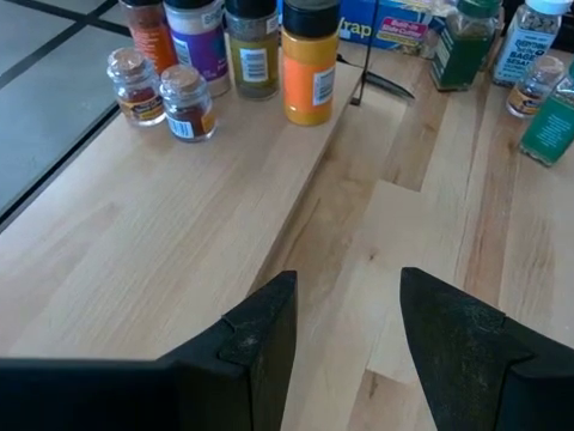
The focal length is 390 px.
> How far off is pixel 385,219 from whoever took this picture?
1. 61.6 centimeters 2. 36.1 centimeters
2
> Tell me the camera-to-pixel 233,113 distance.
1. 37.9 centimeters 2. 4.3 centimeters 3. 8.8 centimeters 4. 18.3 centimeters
1
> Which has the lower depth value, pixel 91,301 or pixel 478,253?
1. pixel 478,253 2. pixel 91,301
2
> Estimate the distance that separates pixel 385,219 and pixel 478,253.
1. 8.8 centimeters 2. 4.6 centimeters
1
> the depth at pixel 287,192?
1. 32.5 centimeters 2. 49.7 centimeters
1
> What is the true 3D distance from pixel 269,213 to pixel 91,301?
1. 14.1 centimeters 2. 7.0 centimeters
1
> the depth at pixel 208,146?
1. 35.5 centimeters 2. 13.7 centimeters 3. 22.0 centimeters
1
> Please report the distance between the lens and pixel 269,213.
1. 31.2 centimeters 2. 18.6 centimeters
1
